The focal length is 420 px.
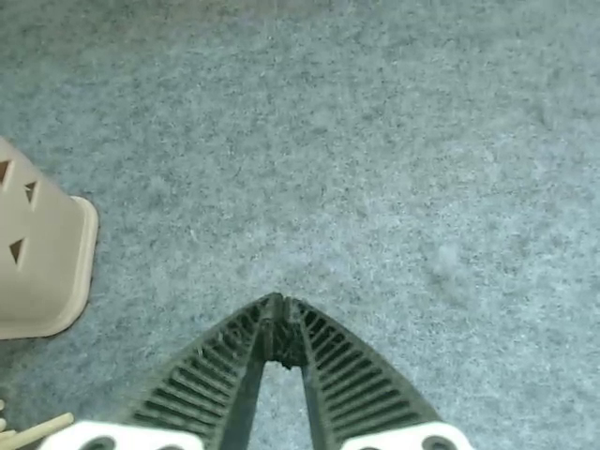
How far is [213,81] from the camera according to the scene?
256mm

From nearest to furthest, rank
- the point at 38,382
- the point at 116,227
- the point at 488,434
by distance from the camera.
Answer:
the point at 488,434 < the point at 38,382 < the point at 116,227

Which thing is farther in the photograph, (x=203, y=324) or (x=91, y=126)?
(x=91, y=126)

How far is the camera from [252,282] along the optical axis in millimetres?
198

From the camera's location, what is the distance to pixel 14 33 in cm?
28.9

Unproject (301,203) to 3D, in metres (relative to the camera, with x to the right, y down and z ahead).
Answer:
(-0.005, -0.011, 0.215)

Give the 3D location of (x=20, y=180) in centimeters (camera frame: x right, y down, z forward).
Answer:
(-11.6, -1.8, 16.9)

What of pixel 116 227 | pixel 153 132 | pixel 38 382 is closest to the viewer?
pixel 38 382

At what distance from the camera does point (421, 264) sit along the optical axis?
0.643 feet

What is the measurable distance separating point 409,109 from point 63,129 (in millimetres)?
200

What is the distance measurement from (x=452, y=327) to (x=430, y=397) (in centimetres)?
3.1

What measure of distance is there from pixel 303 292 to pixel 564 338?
0.112m

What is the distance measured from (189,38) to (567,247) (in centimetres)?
24.7

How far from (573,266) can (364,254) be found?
93 millimetres

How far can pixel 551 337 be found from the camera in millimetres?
178

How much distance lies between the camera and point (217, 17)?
0.280m

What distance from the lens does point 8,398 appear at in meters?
0.184

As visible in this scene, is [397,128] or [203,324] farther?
[397,128]

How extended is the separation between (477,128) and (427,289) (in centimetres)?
9.5

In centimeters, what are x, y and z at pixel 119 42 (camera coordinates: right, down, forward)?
(-12.5, -11.9, 27.6)

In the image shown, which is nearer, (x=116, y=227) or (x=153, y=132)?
(x=116, y=227)

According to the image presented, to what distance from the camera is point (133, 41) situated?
0.905 ft

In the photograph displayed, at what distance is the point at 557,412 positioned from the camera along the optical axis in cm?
16.5
